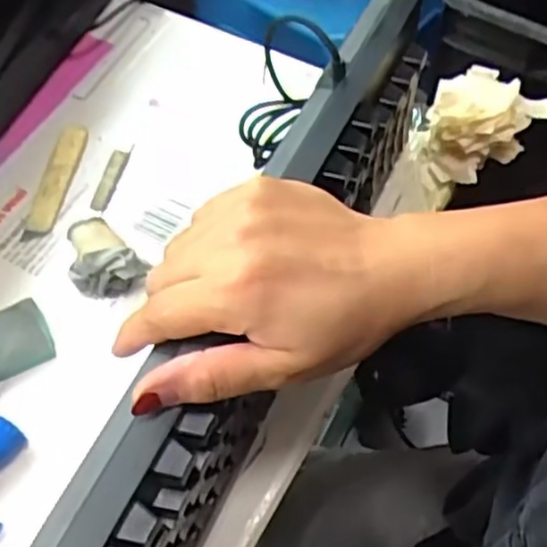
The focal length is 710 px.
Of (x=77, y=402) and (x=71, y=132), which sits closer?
(x=77, y=402)

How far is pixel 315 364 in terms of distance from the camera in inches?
11.72

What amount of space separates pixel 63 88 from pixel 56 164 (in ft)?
0.36

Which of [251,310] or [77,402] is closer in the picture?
[251,310]

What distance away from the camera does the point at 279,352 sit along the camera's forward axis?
29.5cm

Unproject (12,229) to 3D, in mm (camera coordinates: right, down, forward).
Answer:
(-185, -31, 518)

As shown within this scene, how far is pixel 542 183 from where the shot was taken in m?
0.53

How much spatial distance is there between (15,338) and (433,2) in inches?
30.07

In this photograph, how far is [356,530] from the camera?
0.59m

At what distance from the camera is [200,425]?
0.31 m

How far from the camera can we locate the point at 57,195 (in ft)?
1.72

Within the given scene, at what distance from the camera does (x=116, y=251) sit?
465mm

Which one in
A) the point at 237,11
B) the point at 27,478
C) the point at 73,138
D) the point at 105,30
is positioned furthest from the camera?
the point at 237,11

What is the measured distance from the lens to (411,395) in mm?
730

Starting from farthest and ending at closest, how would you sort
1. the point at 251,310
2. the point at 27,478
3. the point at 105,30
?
the point at 105,30 → the point at 27,478 → the point at 251,310

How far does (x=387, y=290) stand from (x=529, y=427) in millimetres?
123

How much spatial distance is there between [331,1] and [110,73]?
44.6 centimetres

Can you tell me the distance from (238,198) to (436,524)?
34.0 cm

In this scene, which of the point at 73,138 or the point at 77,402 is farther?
the point at 73,138

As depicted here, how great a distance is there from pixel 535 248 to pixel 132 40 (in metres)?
0.42

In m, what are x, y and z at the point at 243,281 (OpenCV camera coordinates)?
(-0.012, 0.003, 0.286)

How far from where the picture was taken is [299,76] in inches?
23.46

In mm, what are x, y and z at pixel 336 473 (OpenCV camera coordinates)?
(60, 189, 676)
